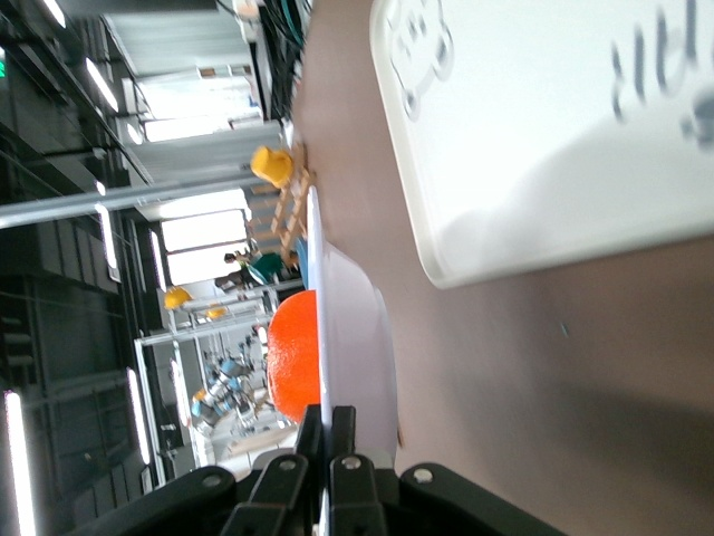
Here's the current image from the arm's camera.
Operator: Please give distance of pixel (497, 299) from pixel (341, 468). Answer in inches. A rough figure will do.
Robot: 9 in
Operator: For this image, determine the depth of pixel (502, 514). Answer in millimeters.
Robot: 94 mm
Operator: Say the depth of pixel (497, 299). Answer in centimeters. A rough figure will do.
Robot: 32 cm
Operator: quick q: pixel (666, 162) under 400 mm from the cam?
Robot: yes
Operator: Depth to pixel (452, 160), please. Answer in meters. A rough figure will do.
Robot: 0.34 m
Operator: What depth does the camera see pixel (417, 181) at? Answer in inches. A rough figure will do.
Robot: 16 in
